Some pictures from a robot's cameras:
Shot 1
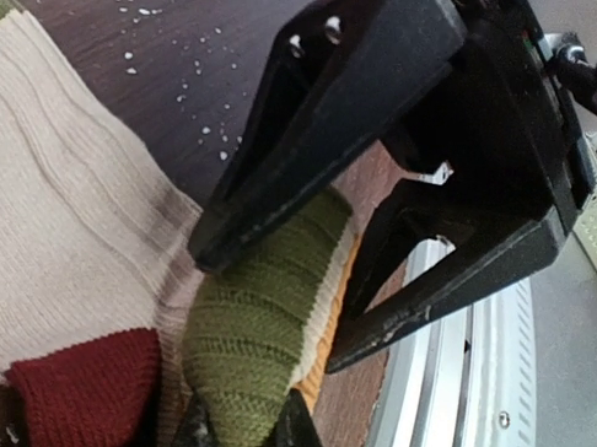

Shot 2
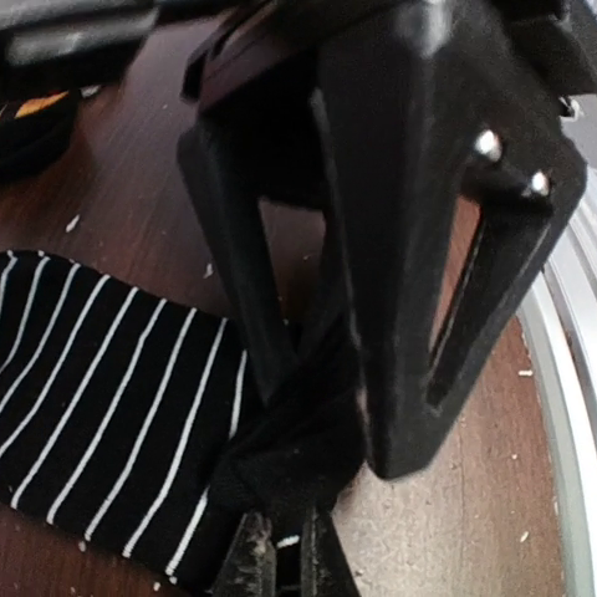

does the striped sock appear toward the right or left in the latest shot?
left
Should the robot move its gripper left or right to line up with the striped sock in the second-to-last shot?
left
